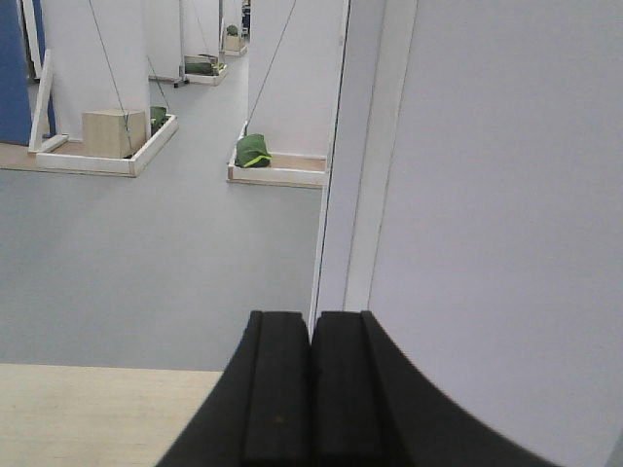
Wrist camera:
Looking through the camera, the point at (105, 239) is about 258.5 centimetres away.
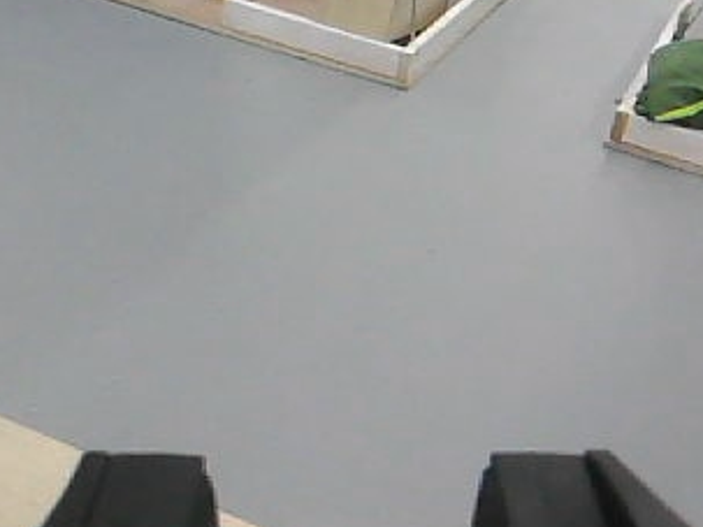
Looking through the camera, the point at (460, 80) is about 315.0 centimetres away.
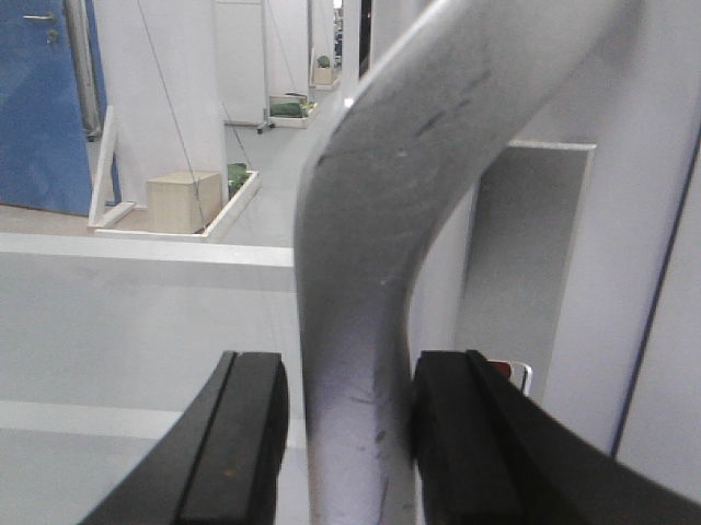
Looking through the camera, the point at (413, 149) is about 7.2 centimetres away.
